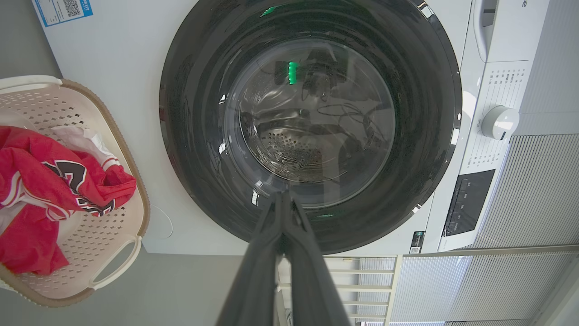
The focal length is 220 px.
| range to the spot at pixel column 57, row 216 | 0.322 m |
| the spot at pixel column 472, row 95 camera range | 0.318 m |
| the spot at pixel column 284, row 84 camera depth | 0.355 m |
